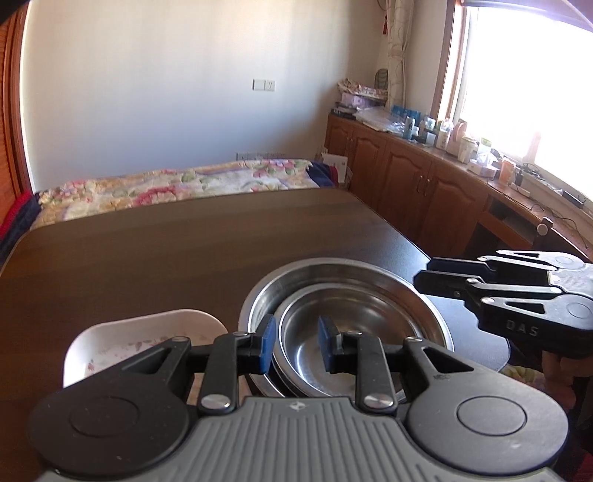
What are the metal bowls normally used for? They are normally used for holding or mixing food.
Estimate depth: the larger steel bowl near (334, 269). 23.5 centimetres
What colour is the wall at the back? White
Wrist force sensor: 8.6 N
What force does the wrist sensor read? 8.6 N
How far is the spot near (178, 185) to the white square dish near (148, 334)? 109.0 centimetres
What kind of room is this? A bedroom
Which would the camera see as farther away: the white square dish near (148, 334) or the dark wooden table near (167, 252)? The dark wooden table
